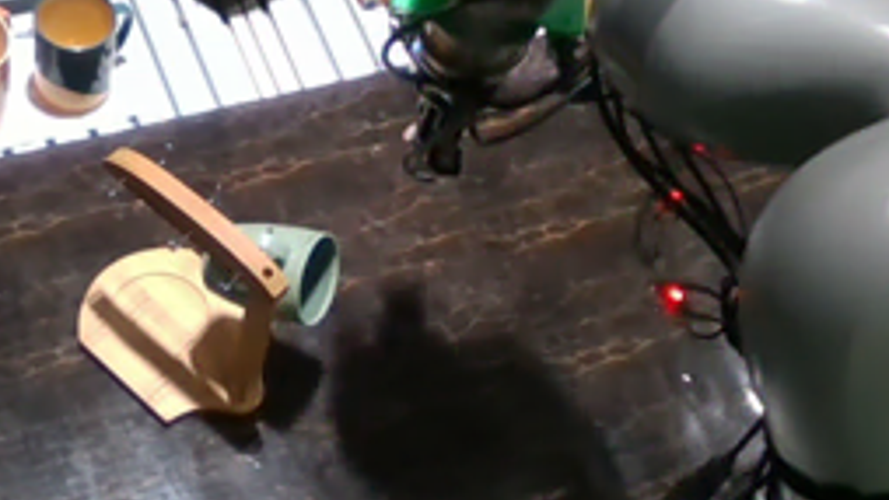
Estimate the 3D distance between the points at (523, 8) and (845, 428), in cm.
43.9
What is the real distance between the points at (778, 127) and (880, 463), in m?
0.193
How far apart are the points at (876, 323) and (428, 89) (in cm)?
54.9
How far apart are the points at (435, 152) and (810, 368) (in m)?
0.541
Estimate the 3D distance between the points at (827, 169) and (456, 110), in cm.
48.3
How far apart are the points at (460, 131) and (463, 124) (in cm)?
0.8
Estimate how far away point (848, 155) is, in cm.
76.6
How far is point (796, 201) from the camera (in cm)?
76.3
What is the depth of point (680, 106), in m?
0.870
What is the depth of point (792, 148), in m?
0.866
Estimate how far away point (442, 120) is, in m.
1.233
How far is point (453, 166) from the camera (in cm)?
124.3
